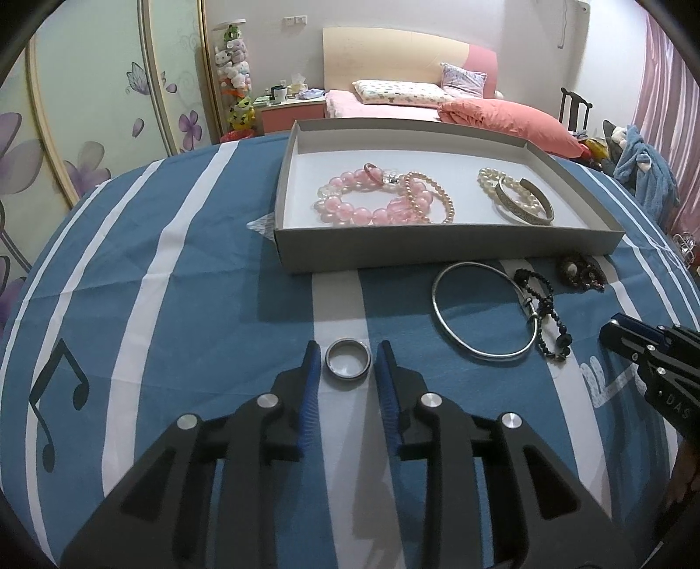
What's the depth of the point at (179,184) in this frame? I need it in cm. Estimated at 24.4 centimeters.
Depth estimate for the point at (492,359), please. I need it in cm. Roughly 12.4 centimeters.
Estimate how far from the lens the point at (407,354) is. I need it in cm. Roughly 12.8 centimeters.
